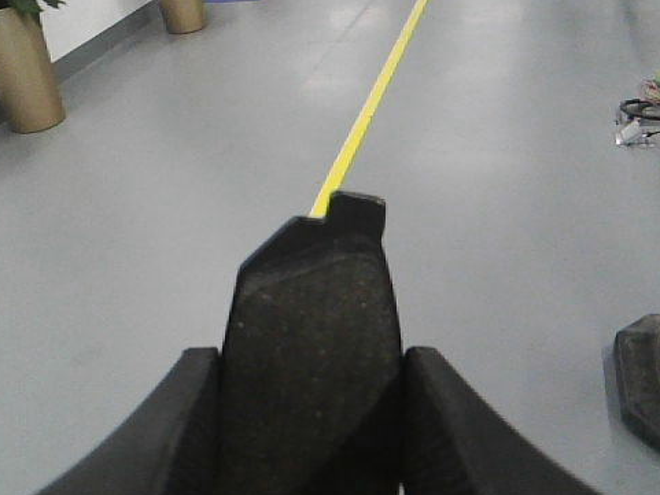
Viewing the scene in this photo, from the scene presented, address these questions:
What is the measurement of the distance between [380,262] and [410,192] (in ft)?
6.878

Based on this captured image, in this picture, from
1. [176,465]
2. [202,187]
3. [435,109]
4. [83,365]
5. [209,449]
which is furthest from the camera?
[435,109]

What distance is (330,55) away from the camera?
11.095 ft

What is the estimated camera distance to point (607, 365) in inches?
59.69

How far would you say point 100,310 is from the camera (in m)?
1.856

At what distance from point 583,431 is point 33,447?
115.1cm

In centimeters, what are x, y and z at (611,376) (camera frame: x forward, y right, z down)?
(149.0, 60.1, 27.6)

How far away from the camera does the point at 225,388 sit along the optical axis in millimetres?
116

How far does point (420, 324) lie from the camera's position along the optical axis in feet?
5.512

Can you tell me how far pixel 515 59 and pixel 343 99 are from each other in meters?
0.814

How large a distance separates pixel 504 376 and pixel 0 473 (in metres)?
1.092

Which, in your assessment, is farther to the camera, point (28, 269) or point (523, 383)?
point (28, 269)

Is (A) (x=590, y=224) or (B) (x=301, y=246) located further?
(A) (x=590, y=224)

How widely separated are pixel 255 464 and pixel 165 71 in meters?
3.587

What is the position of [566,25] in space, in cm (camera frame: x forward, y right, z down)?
(336.2, 115.9, -109.6)

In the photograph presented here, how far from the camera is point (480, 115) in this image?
102.95 inches

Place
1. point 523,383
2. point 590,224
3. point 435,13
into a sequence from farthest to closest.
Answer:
point 435,13 > point 590,224 > point 523,383

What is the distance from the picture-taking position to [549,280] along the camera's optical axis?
1.768 metres

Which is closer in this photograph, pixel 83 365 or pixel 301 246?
pixel 301 246

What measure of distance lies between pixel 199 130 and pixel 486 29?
160.1cm

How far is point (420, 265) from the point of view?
187.6 centimetres

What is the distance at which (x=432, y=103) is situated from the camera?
276.1 centimetres

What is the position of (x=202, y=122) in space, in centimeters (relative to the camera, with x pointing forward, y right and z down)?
(286.7, -54.5, -53.3)
